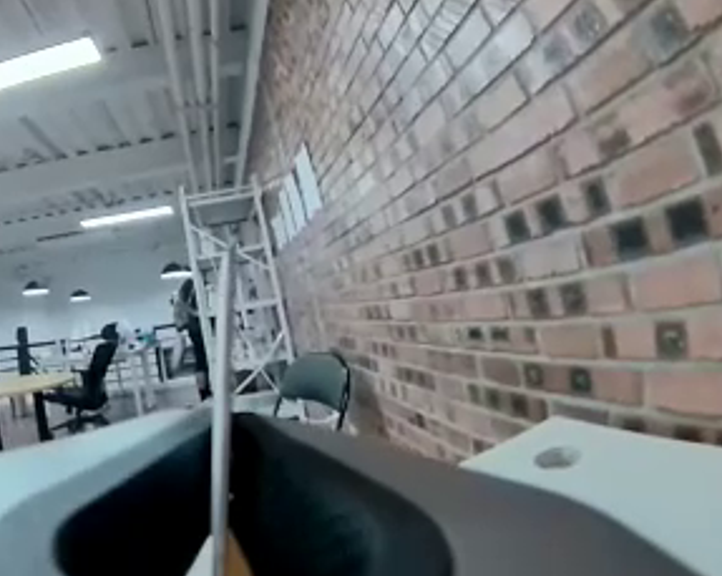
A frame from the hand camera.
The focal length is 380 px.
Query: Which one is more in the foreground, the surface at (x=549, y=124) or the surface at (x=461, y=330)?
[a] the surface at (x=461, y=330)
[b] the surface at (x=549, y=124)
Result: [b] the surface at (x=549, y=124)
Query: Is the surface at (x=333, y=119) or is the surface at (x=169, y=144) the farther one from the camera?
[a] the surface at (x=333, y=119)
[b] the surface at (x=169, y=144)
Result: [b] the surface at (x=169, y=144)
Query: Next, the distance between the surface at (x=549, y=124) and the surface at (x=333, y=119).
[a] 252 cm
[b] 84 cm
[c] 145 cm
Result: [b] 84 cm
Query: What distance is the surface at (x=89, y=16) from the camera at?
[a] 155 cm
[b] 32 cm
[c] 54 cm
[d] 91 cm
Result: [a] 155 cm
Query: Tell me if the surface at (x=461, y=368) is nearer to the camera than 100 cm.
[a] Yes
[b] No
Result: [a] Yes
